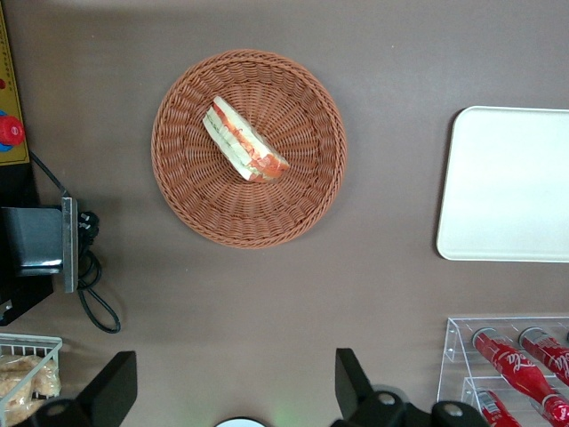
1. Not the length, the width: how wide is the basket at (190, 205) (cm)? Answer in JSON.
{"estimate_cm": 29}
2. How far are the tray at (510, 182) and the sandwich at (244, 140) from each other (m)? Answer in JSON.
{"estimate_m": 0.47}
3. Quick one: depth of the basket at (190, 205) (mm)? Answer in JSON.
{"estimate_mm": 556}
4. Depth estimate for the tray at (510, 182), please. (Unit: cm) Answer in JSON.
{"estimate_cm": 60}
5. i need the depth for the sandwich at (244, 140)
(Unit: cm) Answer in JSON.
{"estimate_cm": 49}
